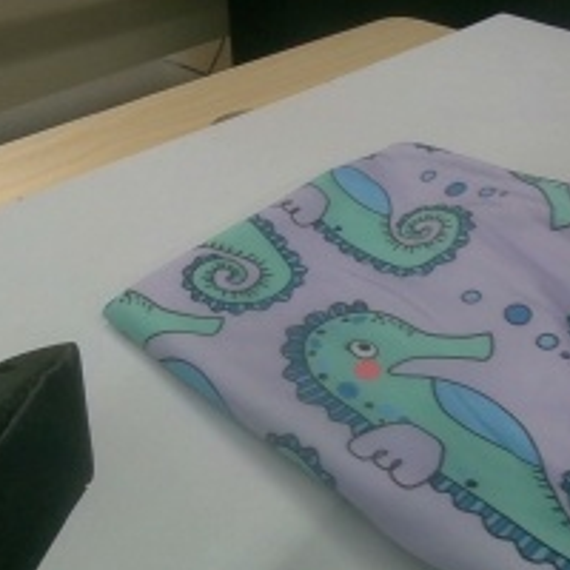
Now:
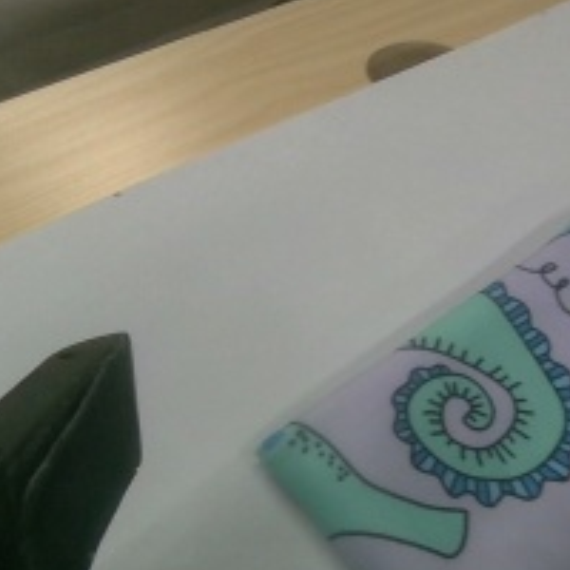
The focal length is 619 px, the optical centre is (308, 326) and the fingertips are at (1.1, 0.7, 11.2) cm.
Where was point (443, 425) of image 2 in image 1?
[213, 281]
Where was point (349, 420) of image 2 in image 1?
[156, 284]
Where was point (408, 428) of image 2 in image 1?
[191, 284]
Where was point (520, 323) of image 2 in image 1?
[267, 232]
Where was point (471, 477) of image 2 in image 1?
[227, 302]
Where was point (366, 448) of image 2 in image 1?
[165, 295]
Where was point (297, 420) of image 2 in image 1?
[127, 288]
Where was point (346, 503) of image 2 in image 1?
[153, 322]
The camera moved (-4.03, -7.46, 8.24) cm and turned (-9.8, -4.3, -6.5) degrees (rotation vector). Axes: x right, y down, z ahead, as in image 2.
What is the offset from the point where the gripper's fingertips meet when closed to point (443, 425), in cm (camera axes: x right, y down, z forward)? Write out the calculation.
In image 1: (213, 281)
Lens distortion: small
With the camera's turn undone = (213, 281) rotated by (9.8, 4.3, 6.5) degrees = (270, 165)
Disparity in y = 165 - 425 = -260 px
Pixels from centre = 165 - 326 = -161 px
Depth = (focal length * move down - pixels from centre * move ahead) / disparity = (619 * (-7.46) - (-161) * 8.24) / (-260) = (-4617.74 - (-1326.64)) / (-260) = -3291.1 / (-260) = 12.7 cm
Right of the camera = (x - centre x) * depth / focal length = (443 - 308) * 12.7 / 619 = 2.8 cm
Down from the camera = (y - centre y) * depth / focal length = (425 - 326) * 12.7 / 619 = 2.0 cm
From the fingertips = (right, down, depth) - fingertips = (2.8, 2.0, 12.7) - (1.1, 0.7, 11.2) = (1.7, 1.3, 1.5) cm
Between the fingers? maybe
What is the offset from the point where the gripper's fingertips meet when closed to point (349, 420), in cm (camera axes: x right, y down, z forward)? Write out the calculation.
In image 1: (156, 284)
Lens distortion: small
With the camera's turn undone = (156, 284) rotated by (9.8, 4.3, 6.5) degrees = (213, 162)
Disparity in y = 162 - 420 = -258 px
Pixels from centre = 162 - 326 = -164 px
Depth = (focal length * move down - pixels from centre * move ahead) / disparity = (619 * (-7.46) - (-164) * 8.24) / (-258) = (-4617.74 - (-1351.36)) / (-258) = -3266.38 / (-258) = 12.7 cm
Right of the camera = (x - centre x) * depth / focal length = (349 - 308) * 12.7 / 619 = 0.8 cm
Down from the camera = (y - centre y) * depth / focal length = (420 - 326) * 12.7 / 619 = 1.9 cm
From the fingertips = (right, down, depth) - fingertips = (0.8, 1.9, 12.7) - (1.1, 0.7, 11.2) = (-0.3, 1.2, 1.5) cm
Between the fingers? maybe
